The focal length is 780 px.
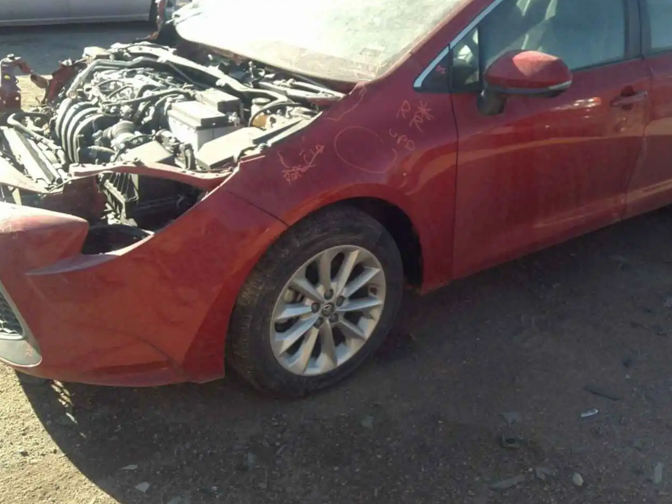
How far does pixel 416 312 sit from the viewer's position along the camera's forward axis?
3.82 metres

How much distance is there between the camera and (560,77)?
3.00 m

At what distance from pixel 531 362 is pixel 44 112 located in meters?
2.63

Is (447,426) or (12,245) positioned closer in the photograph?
(12,245)

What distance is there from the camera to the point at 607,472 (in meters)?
2.86

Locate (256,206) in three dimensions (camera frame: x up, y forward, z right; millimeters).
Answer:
(157, 2713, -275)

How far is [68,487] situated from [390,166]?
1.58 metres

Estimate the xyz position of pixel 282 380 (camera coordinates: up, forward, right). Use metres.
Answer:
(-0.49, 3.03, -0.20)

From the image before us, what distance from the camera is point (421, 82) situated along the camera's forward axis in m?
3.06

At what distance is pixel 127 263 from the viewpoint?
2.61 metres

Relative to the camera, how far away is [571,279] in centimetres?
420

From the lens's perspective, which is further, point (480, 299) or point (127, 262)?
point (480, 299)

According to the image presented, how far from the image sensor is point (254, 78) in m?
3.42

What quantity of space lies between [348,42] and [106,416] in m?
1.80

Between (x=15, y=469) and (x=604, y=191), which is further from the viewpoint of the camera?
(x=604, y=191)

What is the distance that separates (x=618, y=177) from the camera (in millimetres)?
3914

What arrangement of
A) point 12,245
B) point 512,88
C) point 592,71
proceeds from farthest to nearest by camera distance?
point 592,71, point 512,88, point 12,245

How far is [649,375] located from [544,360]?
0.46 m

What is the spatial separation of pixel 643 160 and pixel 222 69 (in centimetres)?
220

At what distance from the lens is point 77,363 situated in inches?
106

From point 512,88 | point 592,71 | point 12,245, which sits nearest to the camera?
point 12,245

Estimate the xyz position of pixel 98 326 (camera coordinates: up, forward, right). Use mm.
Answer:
(-244, 2661, -787)

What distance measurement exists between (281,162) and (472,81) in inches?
37.5
